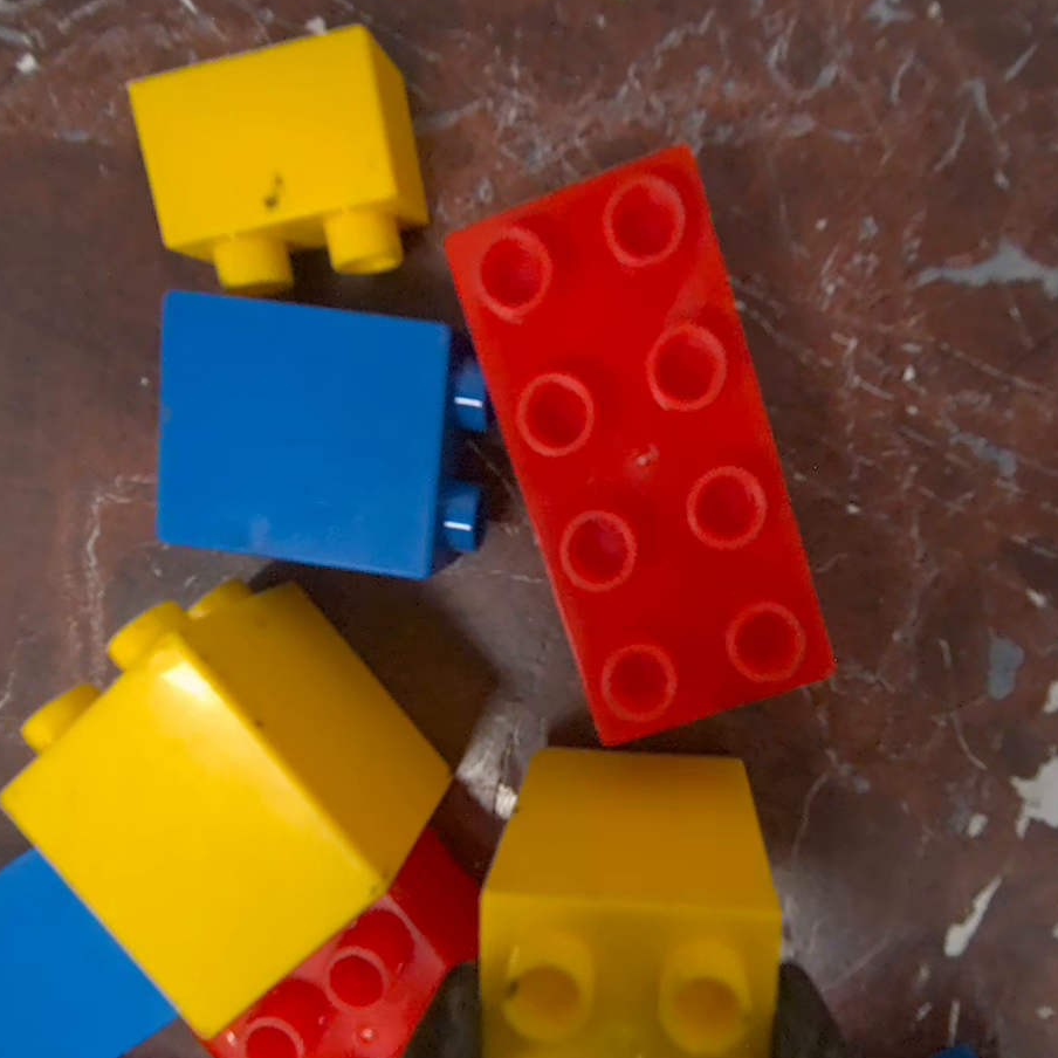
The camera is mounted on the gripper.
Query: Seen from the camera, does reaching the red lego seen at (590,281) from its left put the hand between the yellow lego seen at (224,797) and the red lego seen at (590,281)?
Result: yes
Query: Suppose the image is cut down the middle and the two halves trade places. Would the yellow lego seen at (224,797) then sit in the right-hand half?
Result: yes
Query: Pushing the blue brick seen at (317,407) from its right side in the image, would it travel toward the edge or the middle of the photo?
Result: the edge
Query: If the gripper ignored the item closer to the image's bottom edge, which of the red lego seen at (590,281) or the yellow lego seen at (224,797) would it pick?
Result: the red lego
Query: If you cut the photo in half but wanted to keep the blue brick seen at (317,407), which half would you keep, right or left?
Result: left
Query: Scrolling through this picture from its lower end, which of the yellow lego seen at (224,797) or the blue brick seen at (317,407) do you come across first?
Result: the yellow lego
